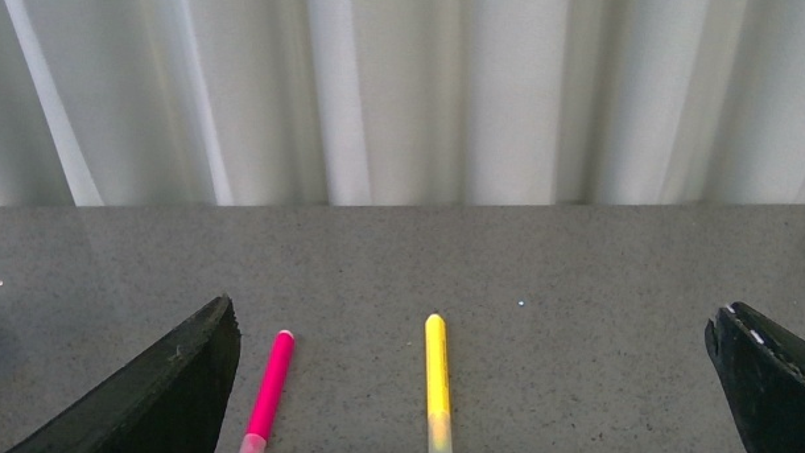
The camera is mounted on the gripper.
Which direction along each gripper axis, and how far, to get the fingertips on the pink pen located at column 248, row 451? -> Left: 4.9 inches / down: 9.8 inches / forward: 5.7 inches.
